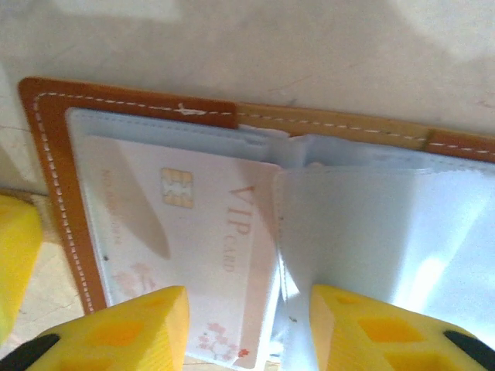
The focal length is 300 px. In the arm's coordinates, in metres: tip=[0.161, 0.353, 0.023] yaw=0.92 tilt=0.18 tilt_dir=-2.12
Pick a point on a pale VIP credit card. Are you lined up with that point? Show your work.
Pale VIP credit card: at (194, 224)
Where the gripper would land: (251, 288)
Gap right in the picture: about -0.016 m
Gap up in the picture: about 0.023 m
Picture right, in the arm's axes = (cos(yaw), sin(yaw)) = (cos(0.92), sin(0.92)) = (0.606, 0.796)
Picture up, in the arm's axes = (-sin(yaw), cos(yaw)) = (-0.796, 0.606)
Move = gap right * picture right + gap up * picture up = -0.016 * (0.606, 0.796) + 0.023 * (-0.796, 0.606) = (-0.028, 0.001) m
Goal = tip + move = (0.161, 0.353) + (-0.028, 0.001) = (0.133, 0.354) m
Length of the move = sqrt((-0.028)^2 + 0.001^2) = 0.028 m
Lined up (within 0.02 m)? 0.028 >= 0.02, so no
